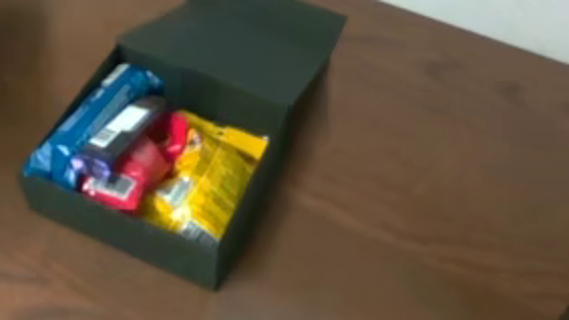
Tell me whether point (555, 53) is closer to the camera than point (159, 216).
no
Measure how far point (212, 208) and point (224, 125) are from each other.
approximately 11.7 cm
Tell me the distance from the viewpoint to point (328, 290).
approximately 62.5 cm
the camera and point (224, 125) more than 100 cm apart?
no
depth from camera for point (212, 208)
approximately 60.5 cm
